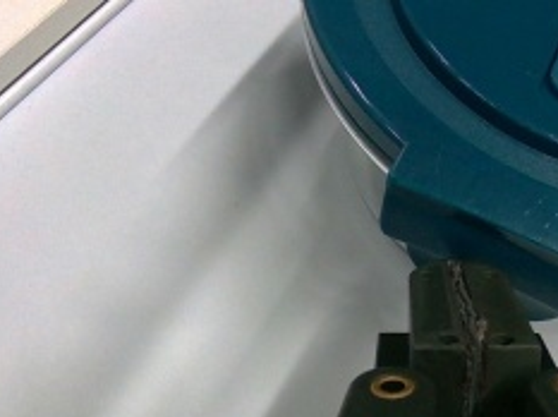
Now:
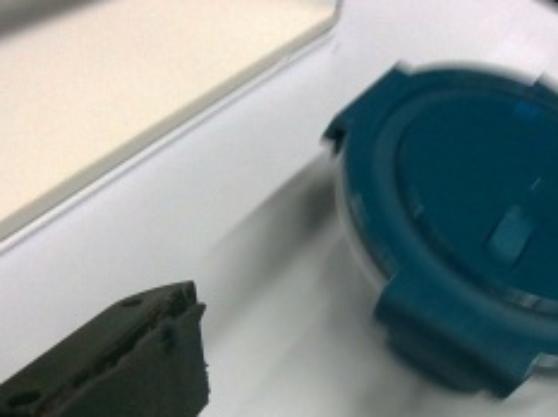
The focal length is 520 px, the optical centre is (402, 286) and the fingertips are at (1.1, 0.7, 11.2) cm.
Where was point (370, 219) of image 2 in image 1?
[357, 69]
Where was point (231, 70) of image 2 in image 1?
out of view
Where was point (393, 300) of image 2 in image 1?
[410, 186]
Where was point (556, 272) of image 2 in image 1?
out of view
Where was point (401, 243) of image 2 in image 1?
[408, 98]
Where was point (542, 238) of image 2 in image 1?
out of view
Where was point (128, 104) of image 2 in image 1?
out of view
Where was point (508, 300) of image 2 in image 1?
out of view
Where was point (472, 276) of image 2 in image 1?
[529, 136]
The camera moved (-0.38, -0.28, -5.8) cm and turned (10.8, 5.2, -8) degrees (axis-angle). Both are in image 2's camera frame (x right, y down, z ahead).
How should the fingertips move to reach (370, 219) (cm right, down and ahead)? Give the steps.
In image 1: (357, 69)
Lens distortion: small
With the camera's turn undone = (357, 69) rotated by (-10.8, -5.2, 8) degrees = (336, 168)
Parallax in y = 168 - 219 = -51 px
Pixels from centre = 168 - 286 = -118 px
Depth = (focal length × move down - pixels from centre × move ahead) / parallax = (520 × (-0.28) - (-118) × (-5.8)) / (-51) = (-145.6 - 684.4) / (-51) = -830 / (-51) = 16.3 cm
Right of the camera = (x - centre x) × depth / focal length = (370 - 402) × 16.3 / 520 = -1.0 cm
Down from the camera = (y - centre y) × depth / focal length = (219 - 286) × 16.3 / 520 = -2.1 cm
Offset = (right, down, depth) - fingertips = (-1.0, -2.1, 16.3) - (1.1, 0.7, 11.2) = (-2.1, -2.8, 5.1) cm
Would the fingertips close on that exact spot? no
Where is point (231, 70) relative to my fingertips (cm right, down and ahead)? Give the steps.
In image 1: out of view, so can't triangulate
Depth by eye ≈ 26.8 cm
Right of the camera = (x - centre x) × depth / focal length = (231 - 402) × 26.8 / 520 = -8.8 cm
Down from the camera = (y - centre y) × depth / focal length = (70 - 286) × 26.8 / 520 = -11.1 cm
Offset = (right, down, depth) - fingertips = (-8.8, -11.1, 26.8) - (1.1, 0.7, 11.2) = (-9.9, -11.8, 15.6) cm
Would the fingertips close on that exact spot? no
